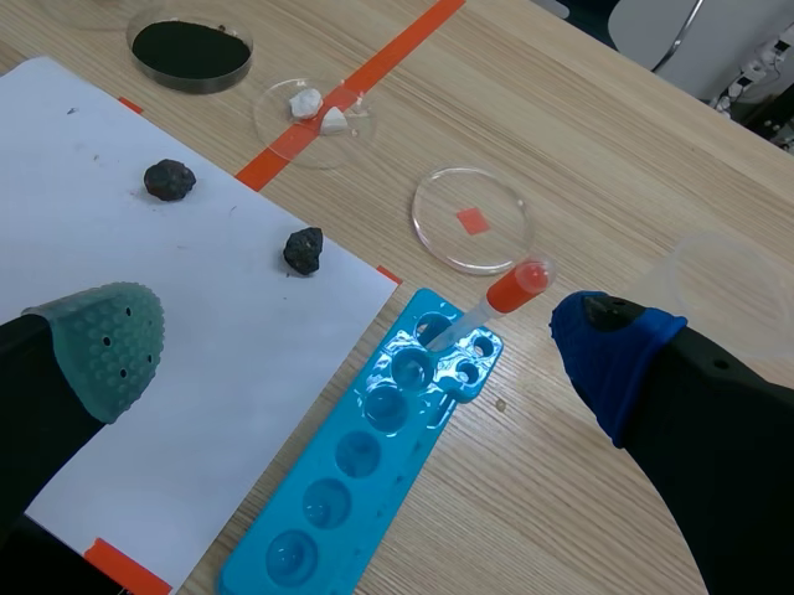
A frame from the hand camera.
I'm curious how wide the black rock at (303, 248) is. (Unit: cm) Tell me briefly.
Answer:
Something like 2.2 centimetres.
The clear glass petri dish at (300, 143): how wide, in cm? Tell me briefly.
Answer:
Close to 9.0 centimetres.
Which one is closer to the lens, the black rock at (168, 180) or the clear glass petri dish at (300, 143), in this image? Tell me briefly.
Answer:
I'd say the black rock.
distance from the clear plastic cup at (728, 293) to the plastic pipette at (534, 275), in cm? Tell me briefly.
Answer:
I get 20.3 centimetres.
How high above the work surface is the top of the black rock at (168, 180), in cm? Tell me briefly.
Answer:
It reaches 2.0 centimetres.
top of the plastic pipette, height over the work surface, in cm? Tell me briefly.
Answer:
Its top is 15.7 centimetres up.
